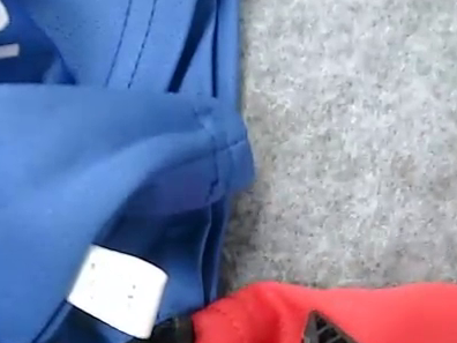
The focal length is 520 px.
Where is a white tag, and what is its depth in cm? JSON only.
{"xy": [118, 292], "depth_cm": 9.2}
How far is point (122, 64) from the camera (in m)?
0.13
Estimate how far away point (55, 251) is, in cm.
9.2
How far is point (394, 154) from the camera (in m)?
0.13
